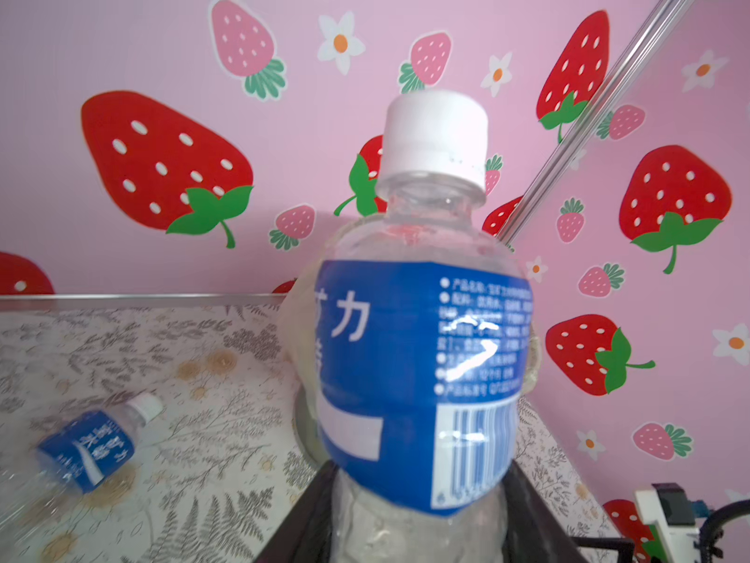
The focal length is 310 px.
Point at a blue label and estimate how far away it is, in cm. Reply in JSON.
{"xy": [91, 448], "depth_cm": 30.3}
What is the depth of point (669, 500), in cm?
31.8
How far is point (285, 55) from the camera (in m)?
0.39
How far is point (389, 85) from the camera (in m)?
0.47
